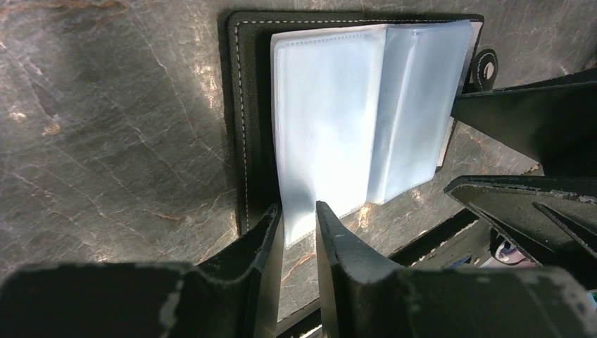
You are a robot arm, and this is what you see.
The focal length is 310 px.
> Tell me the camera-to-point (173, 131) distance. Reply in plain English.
Estimated at 4.3 in.
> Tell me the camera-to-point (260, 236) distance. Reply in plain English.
Estimated at 3.9 in.
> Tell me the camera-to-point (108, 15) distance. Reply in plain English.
Estimated at 3.3 in.
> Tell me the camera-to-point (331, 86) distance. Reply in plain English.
Estimated at 5.0 in.
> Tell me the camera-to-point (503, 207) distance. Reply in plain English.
Estimated at 5.7 in.
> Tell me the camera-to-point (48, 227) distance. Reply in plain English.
Estimated at 3.9 in.
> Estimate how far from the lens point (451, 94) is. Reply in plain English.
6.9 in from the camera.
